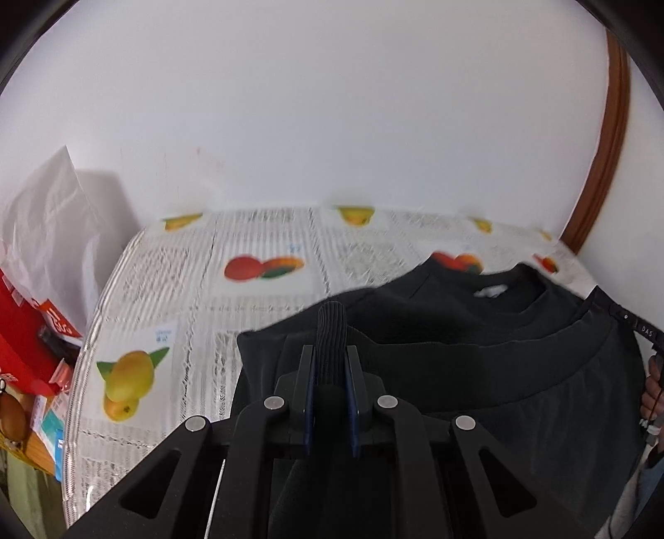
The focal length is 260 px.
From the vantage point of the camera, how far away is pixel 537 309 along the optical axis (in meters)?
0.234

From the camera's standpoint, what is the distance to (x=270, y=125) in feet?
0.913

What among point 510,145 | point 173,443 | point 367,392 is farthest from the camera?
point 510,145

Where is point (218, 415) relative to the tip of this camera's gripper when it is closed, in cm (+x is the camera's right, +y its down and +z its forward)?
(-7.9, 6.2, 2.5)

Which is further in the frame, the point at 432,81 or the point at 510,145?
the point at 510,145

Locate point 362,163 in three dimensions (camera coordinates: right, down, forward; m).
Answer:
(0.051, -0.176, 0.342)

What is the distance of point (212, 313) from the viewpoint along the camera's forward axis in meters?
0.221

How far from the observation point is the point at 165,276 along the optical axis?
24.7cm

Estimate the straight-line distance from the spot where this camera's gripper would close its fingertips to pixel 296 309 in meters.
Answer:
0.108

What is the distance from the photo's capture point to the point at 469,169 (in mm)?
359

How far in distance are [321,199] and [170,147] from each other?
0.241m

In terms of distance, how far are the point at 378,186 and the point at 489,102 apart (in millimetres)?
241

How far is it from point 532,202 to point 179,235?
2.271 ft

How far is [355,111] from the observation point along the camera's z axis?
10.99 inches

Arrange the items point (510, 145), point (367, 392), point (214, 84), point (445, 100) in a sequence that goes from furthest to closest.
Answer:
1. point (510, 145)
2. point (445, 100)
3. point (214, 84)
4. point (367, 392)

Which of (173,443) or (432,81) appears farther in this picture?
(432,81)

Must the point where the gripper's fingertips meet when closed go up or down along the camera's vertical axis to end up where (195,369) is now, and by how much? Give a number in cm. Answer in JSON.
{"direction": "down", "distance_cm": 3.5}

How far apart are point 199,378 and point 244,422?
0.138 meters

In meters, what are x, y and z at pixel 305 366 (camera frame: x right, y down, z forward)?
(-0.009, 0.032, 0.095)

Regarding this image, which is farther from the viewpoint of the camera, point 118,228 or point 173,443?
point 118,228

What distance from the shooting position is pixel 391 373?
0.156 metres

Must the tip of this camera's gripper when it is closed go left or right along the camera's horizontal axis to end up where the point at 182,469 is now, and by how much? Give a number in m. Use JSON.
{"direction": "left", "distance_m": 0.038}

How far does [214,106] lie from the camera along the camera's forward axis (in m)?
0.237

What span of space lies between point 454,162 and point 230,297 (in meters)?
0.391

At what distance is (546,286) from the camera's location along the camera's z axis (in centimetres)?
24.9

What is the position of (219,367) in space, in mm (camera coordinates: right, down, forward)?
(-87, 67, 184)

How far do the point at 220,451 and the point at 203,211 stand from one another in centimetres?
36.6
